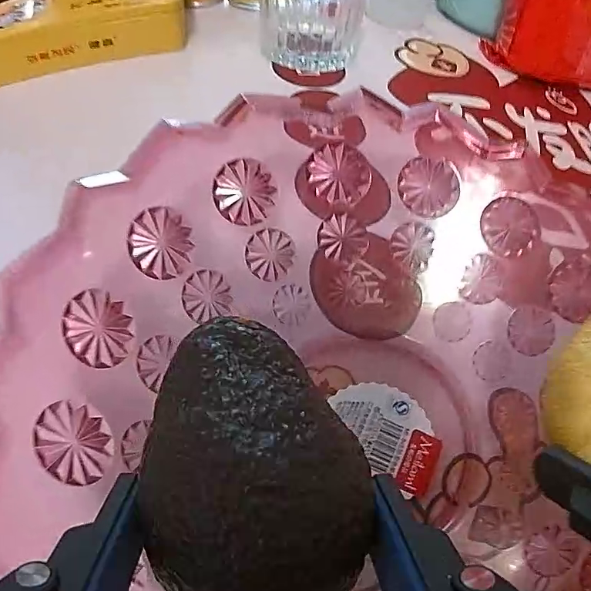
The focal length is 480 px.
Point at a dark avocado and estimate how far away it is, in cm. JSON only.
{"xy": [252, 483], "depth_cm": 9.0}
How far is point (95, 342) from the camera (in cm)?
16.3
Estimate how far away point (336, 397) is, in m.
0.197
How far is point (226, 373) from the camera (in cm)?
10.5
